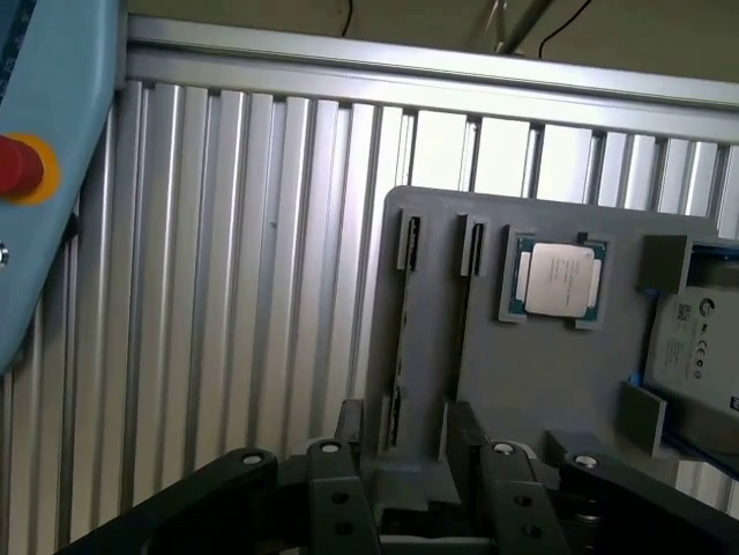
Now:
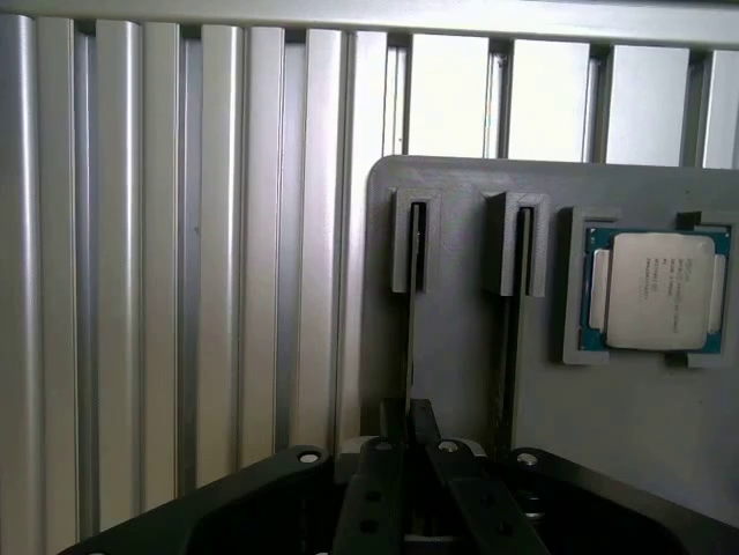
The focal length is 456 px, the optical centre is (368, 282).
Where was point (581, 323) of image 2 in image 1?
[511, 296]
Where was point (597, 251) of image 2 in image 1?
[523, 253]
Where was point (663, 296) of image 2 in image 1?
[561, 282]
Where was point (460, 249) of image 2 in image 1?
[440, 246]
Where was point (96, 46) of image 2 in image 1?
[220, 107]
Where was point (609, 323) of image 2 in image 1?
[527, 297]
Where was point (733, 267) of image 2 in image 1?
[606, 268]
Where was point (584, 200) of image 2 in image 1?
[517, 221]
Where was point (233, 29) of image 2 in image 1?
[306, 100]
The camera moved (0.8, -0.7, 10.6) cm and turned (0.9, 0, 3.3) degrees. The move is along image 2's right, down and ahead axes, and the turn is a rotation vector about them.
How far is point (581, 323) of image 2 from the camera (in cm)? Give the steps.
In image 1: (511, 296)
Lens distortion: small
With the camera's turn undone = (511, 296) rotated by (-0.9, 0, -3.3) degrees = (512, 295)
Disparity in x = 512 - 581 = -69 px
Pixels from centre = 512 - 368 = 144 px
Depth = (focal length × move right - pixels from centre × move ahead) / disparity = (456 × 0.8 - 144 × 10.6) / (-69) = (364.8 - 1526.4) / (-69) = -1161.6 / (-69) = 16.8 cm
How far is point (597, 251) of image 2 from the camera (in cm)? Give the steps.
In image 1: (523, 253)
Lens distortion: small
With the camera's turn undone = (523, 253) rotated by (-0.9, 0, -3.3) degrees = (521, 251)
Disparity in x = 521 - 597 = -76 px
Pixels from centre = 521 - 368 = 153 px
Depth = (focal length × move right - pixels from centre × move ahead) / disparity = (456 × 0.8 - 153 × 10.6) / (-76) = (364.8 - 1621.8) / (-76) = -1257 / (-76) = 16.5 cm
